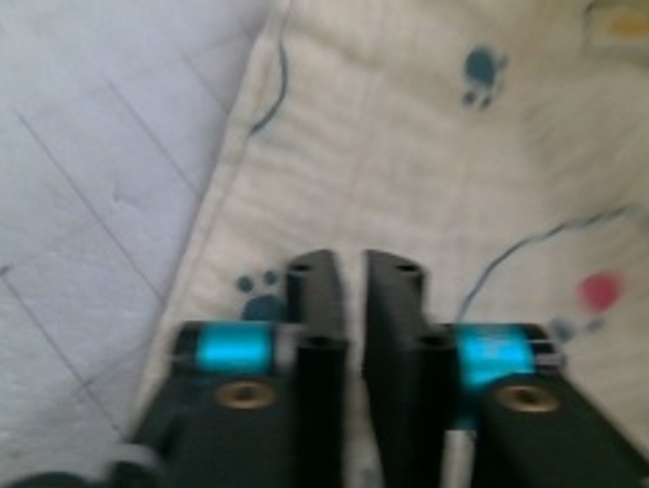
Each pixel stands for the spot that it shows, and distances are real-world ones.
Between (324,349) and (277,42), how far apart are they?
0.277ft

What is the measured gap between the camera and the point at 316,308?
85 millimetres

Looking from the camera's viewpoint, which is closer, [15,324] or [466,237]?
[15,324]

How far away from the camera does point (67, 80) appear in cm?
11.7

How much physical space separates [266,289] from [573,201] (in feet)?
0.29

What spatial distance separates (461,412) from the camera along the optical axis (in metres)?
0.07

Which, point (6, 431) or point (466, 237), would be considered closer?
point (6, 431)

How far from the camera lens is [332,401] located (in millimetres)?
76

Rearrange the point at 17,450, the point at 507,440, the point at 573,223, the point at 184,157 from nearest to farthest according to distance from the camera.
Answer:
the point at 507,440 → the point at 17,450 → the point at 184,157 → the point at 573,223

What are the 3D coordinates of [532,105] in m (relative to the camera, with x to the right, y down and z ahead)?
(0.056, -0.037, 0.165)

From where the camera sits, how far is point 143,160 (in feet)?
0.39

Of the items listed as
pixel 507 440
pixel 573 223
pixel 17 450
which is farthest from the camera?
pixel 573 223

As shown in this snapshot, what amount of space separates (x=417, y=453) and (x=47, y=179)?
0.08 m

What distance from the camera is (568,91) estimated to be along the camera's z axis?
16.8 centimetres

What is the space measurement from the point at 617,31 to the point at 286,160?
0.11m

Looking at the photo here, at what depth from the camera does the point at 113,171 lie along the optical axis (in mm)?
114

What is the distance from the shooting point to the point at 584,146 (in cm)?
15.8

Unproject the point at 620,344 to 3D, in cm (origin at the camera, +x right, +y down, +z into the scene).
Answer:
(6.2, 2.1, 12.7)

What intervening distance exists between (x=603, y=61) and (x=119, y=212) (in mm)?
137

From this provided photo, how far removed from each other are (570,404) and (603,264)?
0.263 feet

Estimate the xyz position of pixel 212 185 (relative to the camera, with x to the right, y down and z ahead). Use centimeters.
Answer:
(-2.2, -1.1, 11.4)

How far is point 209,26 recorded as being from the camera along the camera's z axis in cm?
14.1

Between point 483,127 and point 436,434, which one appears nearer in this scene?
point 436,434
